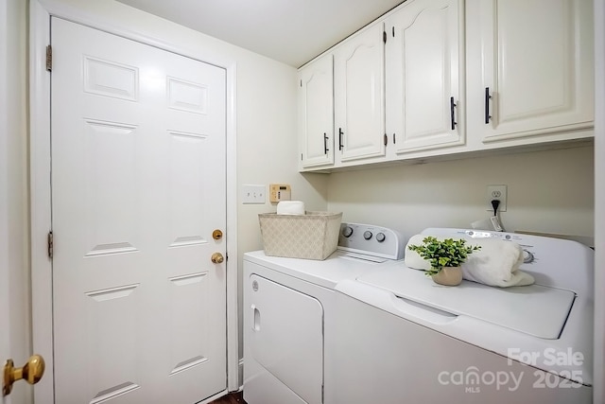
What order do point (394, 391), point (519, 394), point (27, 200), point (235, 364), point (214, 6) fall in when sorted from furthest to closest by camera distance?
1. point (235, 364)
2. point (214, 6)
3. point (27, 200)
4. point (394, 391)
5. point (519, 394)

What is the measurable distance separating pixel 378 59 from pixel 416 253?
1.05m

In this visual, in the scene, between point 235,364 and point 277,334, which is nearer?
point 277,334

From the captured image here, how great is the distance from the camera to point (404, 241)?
1.44 m

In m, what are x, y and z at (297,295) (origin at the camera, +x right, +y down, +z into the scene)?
(-0.03, 0.45, 1.22)

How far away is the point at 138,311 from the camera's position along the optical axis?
4.49 feet

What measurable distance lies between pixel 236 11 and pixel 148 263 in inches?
56.9

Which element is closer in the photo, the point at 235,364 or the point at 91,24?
the point at 91,24

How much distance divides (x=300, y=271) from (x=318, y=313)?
0.68ft

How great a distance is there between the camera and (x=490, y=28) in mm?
1020

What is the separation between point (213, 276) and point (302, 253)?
0.62 metres

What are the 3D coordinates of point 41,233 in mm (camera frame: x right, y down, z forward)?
(-1156, 138, 1122)

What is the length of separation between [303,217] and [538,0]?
50.8 inches

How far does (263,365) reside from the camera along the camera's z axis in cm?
142

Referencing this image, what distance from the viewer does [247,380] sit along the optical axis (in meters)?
1.54

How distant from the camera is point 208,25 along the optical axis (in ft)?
4.88

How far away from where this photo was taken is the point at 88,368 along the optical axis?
1.24 meters

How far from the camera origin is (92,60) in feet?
4.05

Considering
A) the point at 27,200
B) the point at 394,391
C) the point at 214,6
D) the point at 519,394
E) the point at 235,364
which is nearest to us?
the point at 519,394

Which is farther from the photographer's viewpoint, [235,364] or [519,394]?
[235,364]

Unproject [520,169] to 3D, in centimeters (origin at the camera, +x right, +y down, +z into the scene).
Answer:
(106, -16, 123)

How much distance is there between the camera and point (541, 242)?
1.01m

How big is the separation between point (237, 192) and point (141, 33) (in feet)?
3.28
